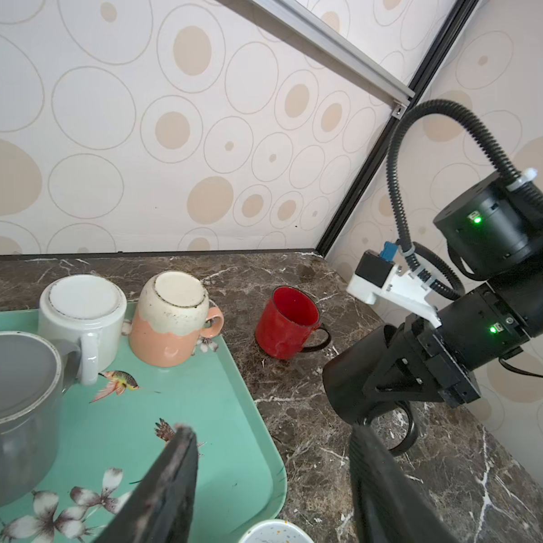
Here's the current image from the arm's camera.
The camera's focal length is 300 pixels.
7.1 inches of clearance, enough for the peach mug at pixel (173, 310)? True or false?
true
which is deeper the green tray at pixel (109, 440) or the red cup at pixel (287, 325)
I think the red cup.
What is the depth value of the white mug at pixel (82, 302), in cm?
33.0 centimeters.
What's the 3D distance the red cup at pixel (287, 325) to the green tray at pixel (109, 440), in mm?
Straight line: 259 millimeters.
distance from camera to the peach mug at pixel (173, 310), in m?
0.362 meters or so.
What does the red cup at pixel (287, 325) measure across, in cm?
Roughly 11.4 centimeters.
